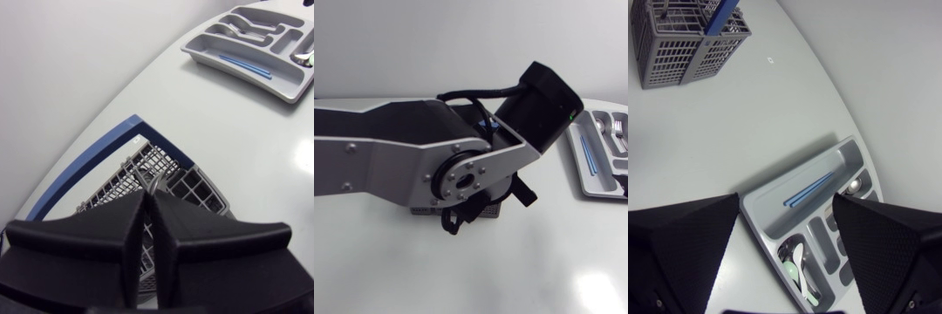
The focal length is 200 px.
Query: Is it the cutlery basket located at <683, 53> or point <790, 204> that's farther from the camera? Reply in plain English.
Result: Point <790, 204> is farther.
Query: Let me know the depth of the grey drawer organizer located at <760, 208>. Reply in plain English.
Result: It's 0.317m away.
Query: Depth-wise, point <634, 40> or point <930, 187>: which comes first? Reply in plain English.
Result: The nearer one is point <634, 40>.
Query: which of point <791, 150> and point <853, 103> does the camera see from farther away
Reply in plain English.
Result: The farther one is point <853, 103>.
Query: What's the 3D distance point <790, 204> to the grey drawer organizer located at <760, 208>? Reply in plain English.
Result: Just about 0.066m.
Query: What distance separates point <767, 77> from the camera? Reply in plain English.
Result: Its depth is about 0.429m.
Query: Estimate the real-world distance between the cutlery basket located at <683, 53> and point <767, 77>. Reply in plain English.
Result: My estimate is 0.246m.
